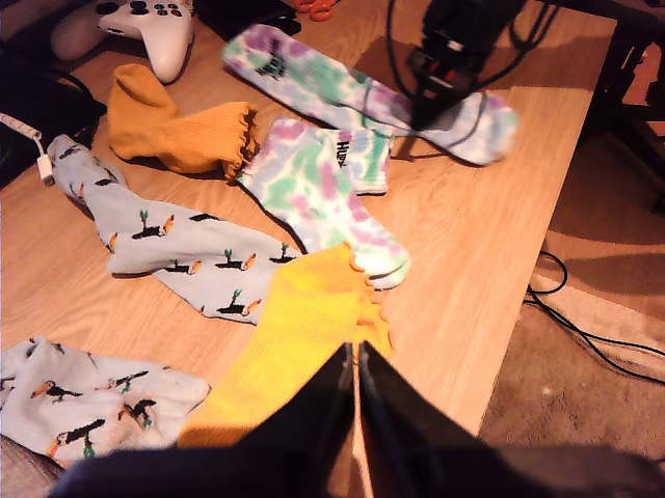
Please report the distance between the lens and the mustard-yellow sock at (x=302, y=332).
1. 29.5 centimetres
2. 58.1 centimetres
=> 1
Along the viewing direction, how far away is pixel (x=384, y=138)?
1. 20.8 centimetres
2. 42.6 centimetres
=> 2
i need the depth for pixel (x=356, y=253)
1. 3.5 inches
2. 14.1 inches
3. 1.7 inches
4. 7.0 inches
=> 2
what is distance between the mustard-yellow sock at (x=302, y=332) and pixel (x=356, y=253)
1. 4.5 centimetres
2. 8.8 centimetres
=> 2
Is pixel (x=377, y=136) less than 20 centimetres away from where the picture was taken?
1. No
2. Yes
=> 1
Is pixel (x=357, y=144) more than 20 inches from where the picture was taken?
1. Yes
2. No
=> 2
